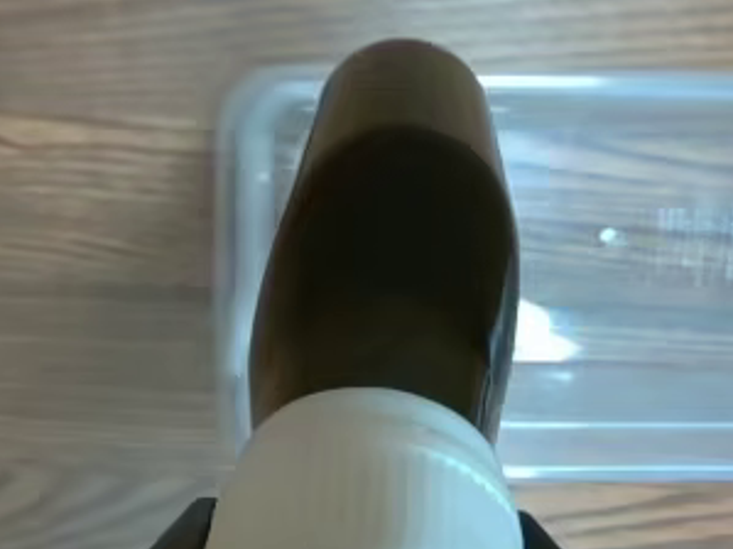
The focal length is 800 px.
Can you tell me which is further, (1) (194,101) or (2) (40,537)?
(2) (40,537)

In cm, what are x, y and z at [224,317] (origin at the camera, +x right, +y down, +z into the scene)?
(-6.3, 1.9, 35.5)

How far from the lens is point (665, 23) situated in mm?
340

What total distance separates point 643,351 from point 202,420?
20.5cm

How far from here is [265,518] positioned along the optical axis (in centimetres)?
7.4

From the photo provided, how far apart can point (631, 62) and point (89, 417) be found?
287 mm

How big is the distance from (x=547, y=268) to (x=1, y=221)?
24.1cm

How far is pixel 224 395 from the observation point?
362mm

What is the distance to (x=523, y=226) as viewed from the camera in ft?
1.160

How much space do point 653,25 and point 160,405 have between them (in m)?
0.274

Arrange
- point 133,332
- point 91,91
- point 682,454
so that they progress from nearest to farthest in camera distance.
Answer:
point 91,91 → point 133,332 → point 682,454

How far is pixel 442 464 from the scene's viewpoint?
80 mm

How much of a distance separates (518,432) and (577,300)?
0.222 feet

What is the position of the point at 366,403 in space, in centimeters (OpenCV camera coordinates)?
(0.0, 1.4, 8.5)

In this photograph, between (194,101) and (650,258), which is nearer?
(194,101)

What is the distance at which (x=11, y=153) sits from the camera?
336 millimetres

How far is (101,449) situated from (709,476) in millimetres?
286

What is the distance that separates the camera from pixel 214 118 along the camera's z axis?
1.107 feet

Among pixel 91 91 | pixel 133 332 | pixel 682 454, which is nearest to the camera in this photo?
pixel 91 91

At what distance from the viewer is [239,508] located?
7.7cm

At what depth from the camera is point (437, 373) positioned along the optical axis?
0.097 meters

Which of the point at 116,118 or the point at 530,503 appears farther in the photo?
the point at 530,503

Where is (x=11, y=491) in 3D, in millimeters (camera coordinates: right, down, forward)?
(-164, 100, 366)
